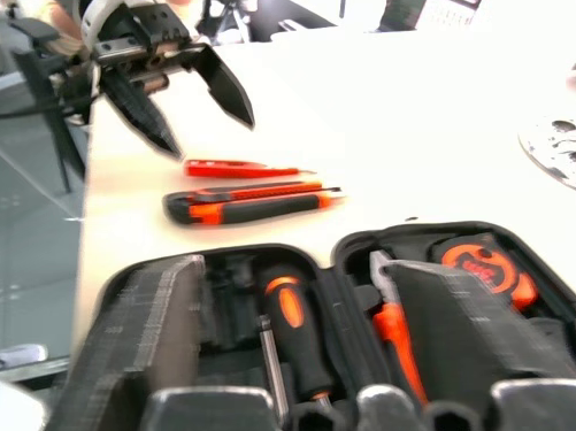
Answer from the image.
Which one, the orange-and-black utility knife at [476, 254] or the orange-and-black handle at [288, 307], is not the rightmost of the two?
the orange-and-black handle
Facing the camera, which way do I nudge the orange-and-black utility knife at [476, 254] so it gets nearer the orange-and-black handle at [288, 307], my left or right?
right
